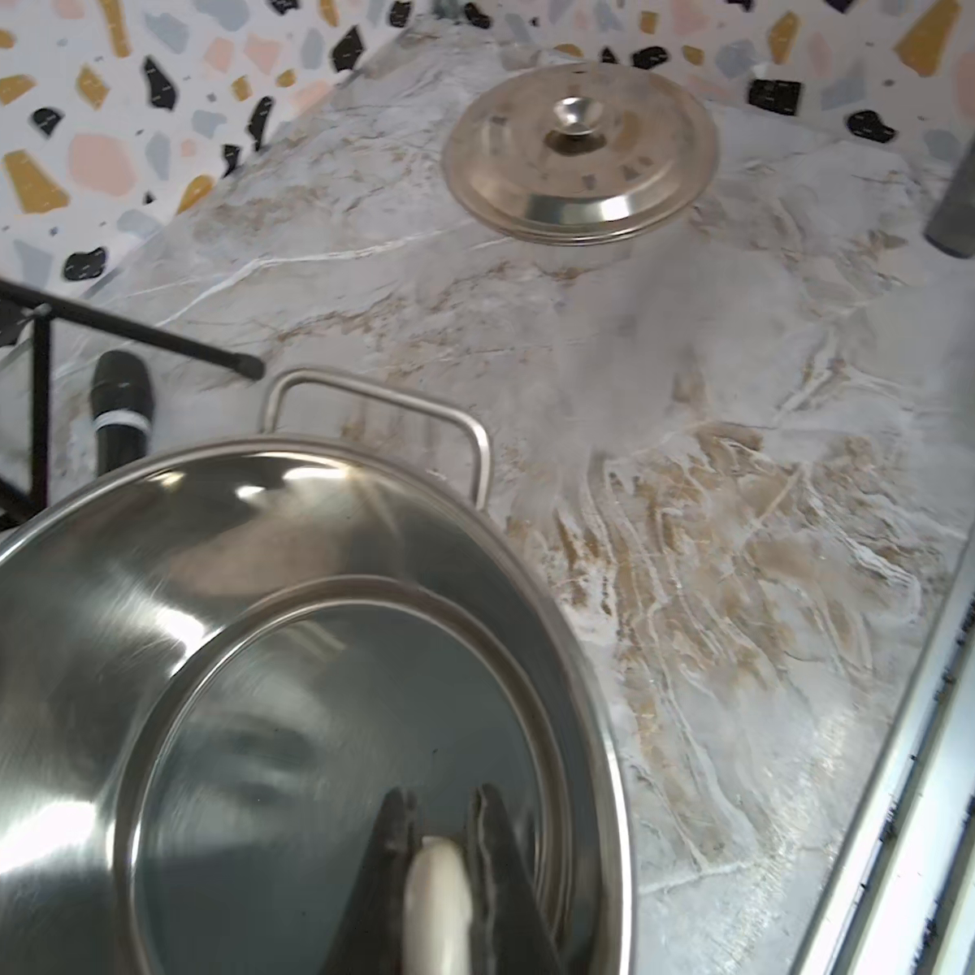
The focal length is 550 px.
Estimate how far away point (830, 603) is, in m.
0.34
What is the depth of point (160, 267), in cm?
53.3
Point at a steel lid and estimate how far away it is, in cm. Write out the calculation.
Location: (578, 150)
Edges: (444, 153), (717, 153)
Size in pixels = 717 - 444 = 273 px
Actual size ≈ 26.5 cm
Distance from the camera = focal length × actual size / size in pixels = 550 × 26.5 / 273 = 53.4 cm
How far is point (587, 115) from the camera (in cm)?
52.8
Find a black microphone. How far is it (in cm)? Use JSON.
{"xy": [123, 387], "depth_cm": 41.9}
